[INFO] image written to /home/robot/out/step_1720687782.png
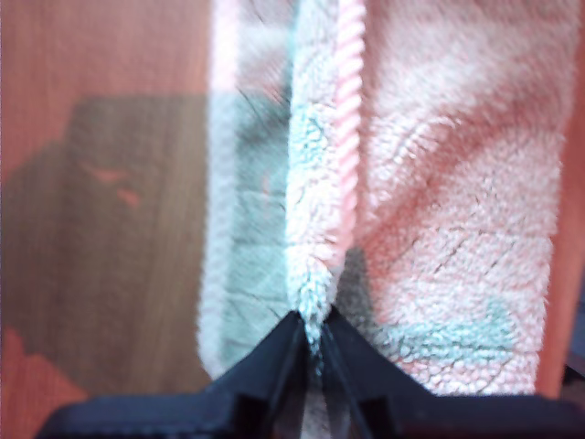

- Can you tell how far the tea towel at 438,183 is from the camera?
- Approximately 16 cm
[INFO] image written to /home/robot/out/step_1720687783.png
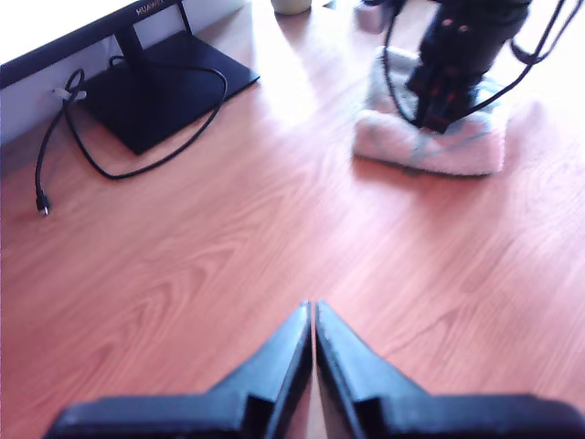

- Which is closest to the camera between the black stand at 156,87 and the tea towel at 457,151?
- The tea towel
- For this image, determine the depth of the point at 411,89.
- Approximately 37 cm
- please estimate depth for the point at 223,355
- Approximately 30 cm
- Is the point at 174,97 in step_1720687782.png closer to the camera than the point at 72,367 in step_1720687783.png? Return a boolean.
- True
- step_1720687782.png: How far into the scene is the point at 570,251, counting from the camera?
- Approximately 17 cm
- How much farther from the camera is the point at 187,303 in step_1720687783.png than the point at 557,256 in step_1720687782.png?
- 17 cm
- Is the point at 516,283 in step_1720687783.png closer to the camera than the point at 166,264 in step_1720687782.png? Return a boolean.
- False
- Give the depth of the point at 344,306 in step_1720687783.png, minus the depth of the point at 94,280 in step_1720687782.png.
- 15 cm
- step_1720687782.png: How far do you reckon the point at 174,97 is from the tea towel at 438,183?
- Approximately 11 cm
